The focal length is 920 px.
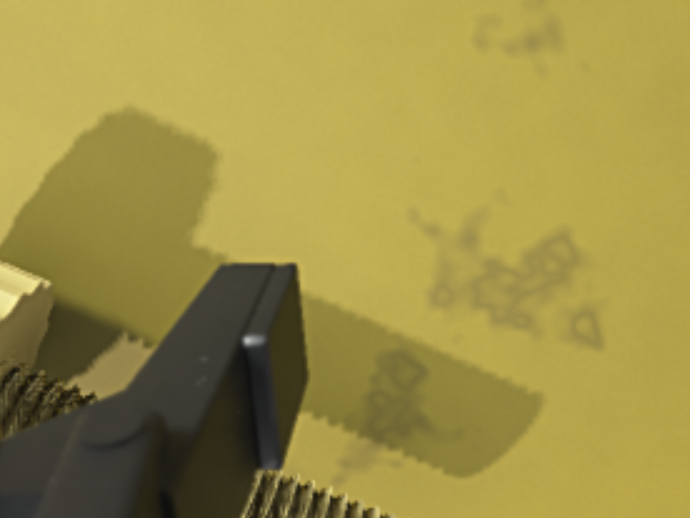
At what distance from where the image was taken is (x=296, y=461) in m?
0.194

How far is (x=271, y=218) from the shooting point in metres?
0.172

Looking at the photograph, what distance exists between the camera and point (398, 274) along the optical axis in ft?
0.568

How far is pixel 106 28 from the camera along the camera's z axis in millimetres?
161

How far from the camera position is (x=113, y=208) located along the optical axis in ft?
0.577

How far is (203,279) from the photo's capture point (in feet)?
0.588

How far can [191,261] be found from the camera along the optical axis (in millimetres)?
178
